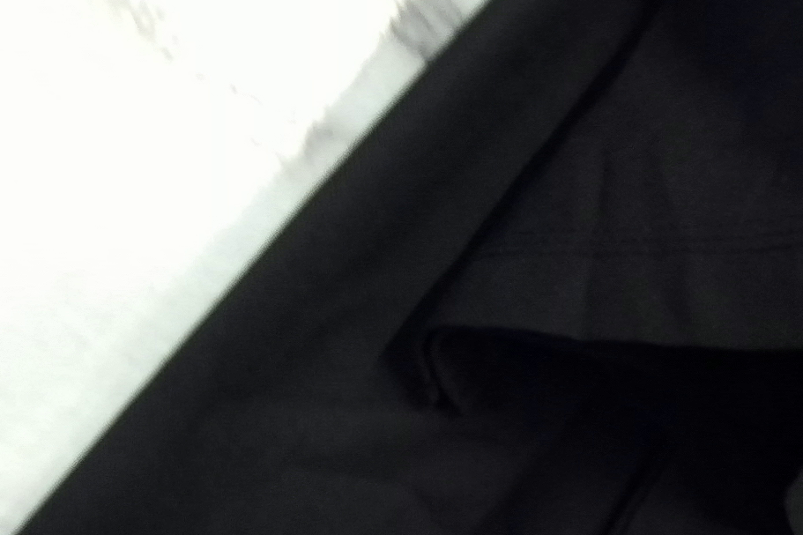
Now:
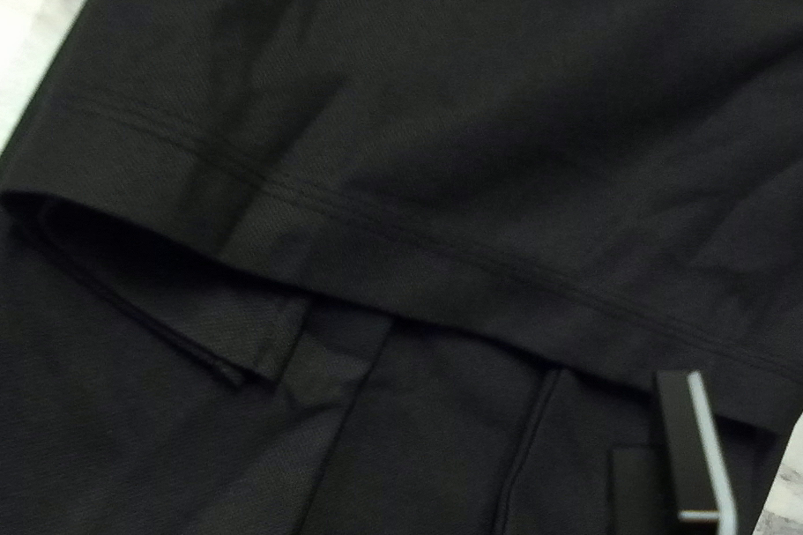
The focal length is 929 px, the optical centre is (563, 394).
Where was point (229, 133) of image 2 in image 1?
[434, 322]
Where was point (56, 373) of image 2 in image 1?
out of view
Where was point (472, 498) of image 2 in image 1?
out of view
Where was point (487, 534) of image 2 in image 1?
out of view
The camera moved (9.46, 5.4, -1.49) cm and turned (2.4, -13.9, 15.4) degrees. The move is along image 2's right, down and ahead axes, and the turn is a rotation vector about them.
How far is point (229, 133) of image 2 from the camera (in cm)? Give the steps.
In image 1: (434, 322)
Lens distortion: small
Without the rotation = (434, 322) rotated by (-2.4, 13.9, -15.4) degrees = (649, 368)
Disparity in x = 649 − 229 = 420 px
Pixels from centre = 649 − 563 = 86 px
Depth = (focal length × move right − pixels from centre × move ahead) / disparity = (929 × 9.46 − 86 × (-1.49)) / 420 = (8788.34 − (-128.14)) / 420 = 8916.48 / 420 = 21.2 cm
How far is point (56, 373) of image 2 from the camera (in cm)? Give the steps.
In image 1: out of view, so can't triangulate
Depth by eye ≈ 20.5 cm
